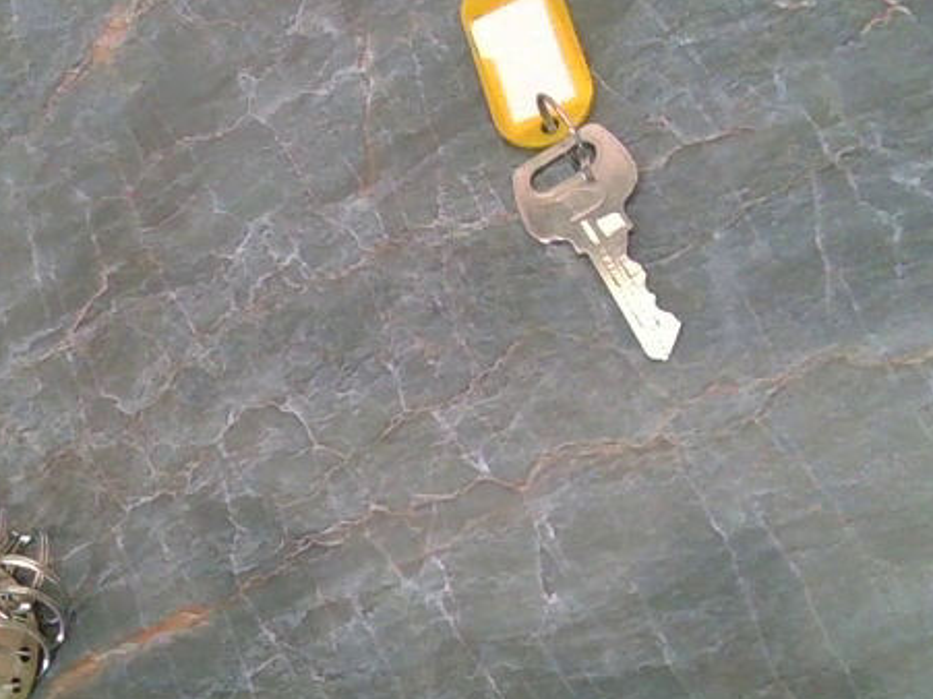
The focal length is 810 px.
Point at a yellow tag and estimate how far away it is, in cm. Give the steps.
Pixel: (518, 21)
Endpoints: (478, 74), (578, 42)
Size in pixels = sqrt((578 - 478)^2 + (74 - 42)^2) = 105 px
True size ≈ 2.2 cm
Distance from the camera = focal length * true size / size in pixels = 810 * 2.2 / 105 = 17.0 cm
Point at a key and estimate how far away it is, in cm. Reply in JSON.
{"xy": [582, 209], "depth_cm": 16.9}
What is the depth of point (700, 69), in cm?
16.5
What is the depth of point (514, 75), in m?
0.177
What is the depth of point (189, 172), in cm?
21.4
